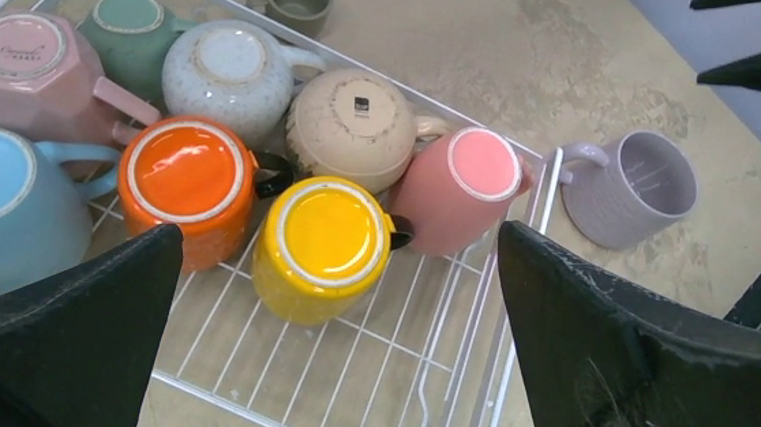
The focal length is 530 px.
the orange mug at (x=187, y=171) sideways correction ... 10.4 cm left
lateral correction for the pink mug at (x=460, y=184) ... Right
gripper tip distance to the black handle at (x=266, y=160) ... 23.3 cm
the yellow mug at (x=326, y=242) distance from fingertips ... 19.4 cm
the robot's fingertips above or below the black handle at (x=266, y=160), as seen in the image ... Below
